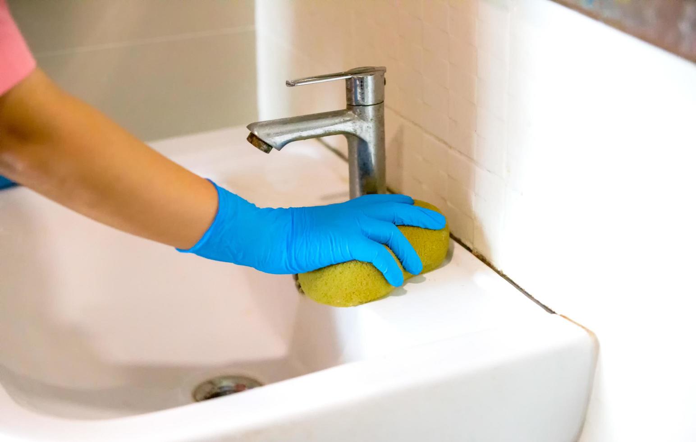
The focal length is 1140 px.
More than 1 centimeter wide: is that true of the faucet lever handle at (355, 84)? yes
